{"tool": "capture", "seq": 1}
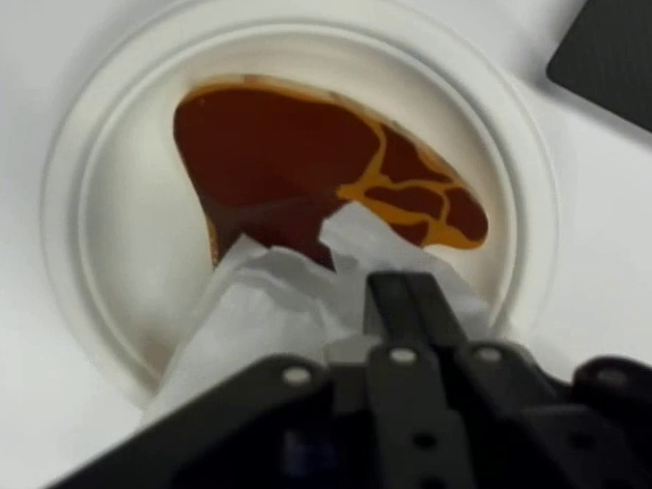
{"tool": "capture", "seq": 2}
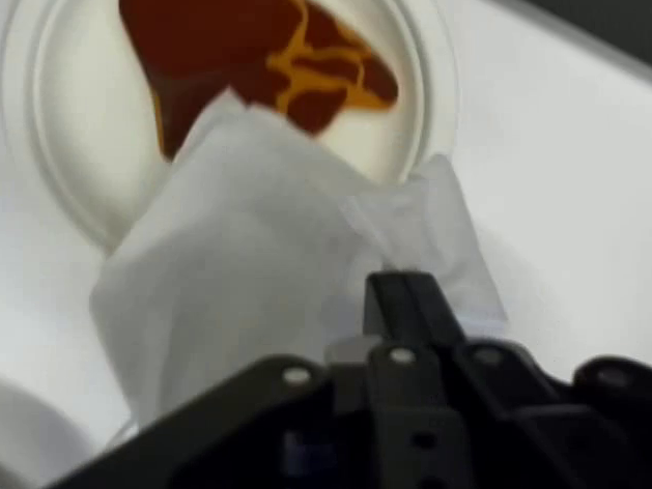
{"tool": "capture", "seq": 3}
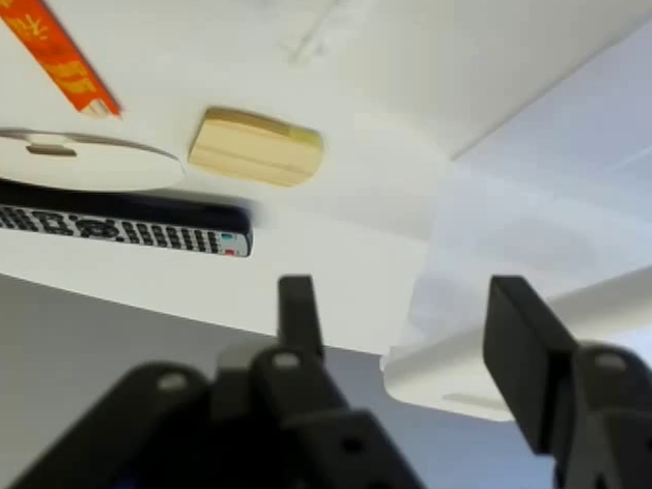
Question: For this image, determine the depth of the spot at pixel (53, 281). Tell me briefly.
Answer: Approximately 26.7 inches.

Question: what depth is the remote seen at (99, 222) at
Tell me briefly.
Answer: About 19.1 inches from the camera.

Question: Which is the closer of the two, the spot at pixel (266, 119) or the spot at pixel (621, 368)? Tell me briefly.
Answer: Going with the spot at pixel (621, 368).

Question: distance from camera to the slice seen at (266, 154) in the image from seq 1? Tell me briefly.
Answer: Around 9.1 inches.

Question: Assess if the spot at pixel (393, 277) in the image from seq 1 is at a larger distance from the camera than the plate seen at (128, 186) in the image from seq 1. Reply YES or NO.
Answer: NO.

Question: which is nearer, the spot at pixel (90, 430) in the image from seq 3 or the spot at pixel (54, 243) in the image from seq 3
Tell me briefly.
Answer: Should be the spot at pixel (90, 430) in the image from seq 3.

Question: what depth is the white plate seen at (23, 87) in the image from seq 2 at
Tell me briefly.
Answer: I'd estimate 10.1 inches.

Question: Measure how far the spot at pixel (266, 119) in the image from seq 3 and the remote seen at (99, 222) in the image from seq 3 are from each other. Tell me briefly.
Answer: They're about 6.6 inches apart.

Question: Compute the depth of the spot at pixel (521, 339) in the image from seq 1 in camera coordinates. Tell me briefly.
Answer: I'd estimate 9.9 inches.

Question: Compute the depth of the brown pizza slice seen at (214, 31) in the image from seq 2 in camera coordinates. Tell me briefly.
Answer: I'd estimate 10.0 inches.

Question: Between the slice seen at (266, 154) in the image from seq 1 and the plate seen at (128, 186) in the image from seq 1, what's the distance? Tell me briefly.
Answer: Close to 1.8 inches.

